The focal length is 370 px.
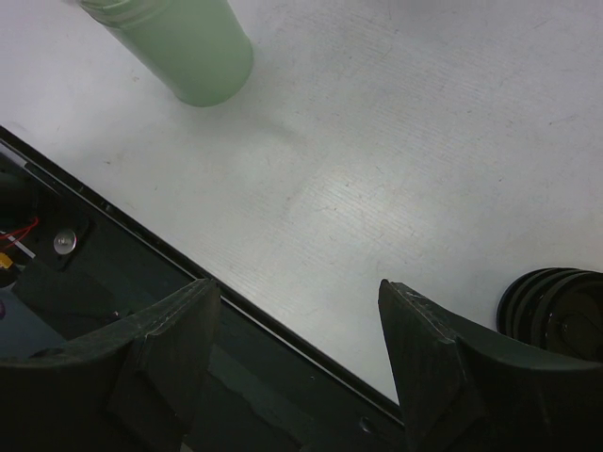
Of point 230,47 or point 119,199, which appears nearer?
point 230,47

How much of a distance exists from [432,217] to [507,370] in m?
0.30

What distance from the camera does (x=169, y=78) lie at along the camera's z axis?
0.36 meters

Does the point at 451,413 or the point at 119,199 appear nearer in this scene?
the point at 451,413

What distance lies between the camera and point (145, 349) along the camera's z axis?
86 millimetres

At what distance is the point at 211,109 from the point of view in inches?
16.27

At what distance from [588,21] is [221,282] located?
42.8cm

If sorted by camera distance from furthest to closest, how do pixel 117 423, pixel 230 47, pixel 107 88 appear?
pixel 107 88 > pixel 230 47 > pixel 117 423

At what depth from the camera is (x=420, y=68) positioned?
369mm

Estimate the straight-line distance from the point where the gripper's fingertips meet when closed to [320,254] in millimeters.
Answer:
212

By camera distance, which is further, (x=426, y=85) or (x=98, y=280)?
(x=98, y=280)

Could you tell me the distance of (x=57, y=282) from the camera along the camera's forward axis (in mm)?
418

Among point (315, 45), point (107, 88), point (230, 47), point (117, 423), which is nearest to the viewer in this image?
point (117, 423)

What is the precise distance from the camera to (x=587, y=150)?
1.062ft

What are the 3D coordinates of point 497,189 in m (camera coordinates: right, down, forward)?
(0.179, -0.032, 0.334)

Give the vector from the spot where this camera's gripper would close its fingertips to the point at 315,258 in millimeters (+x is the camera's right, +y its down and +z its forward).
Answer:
(18, 14, 211)

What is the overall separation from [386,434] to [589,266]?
0.736 ft

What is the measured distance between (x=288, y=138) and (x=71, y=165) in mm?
271

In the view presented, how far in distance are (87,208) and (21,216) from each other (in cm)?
6.9

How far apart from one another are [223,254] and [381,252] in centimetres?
15.8

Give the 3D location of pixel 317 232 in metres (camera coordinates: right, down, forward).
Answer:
(0.017, 0.007, 0.364)

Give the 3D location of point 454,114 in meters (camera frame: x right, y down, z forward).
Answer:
(0.149, -0.106, 0.354)

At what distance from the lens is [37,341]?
0.41m

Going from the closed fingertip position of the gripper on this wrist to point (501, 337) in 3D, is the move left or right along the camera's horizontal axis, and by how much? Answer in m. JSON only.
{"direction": "right", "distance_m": 0.051}

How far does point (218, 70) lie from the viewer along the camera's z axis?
36.8cm

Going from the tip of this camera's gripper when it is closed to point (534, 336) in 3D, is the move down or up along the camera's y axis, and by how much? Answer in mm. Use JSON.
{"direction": "down", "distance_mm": 57}

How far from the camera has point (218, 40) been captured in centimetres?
34.4
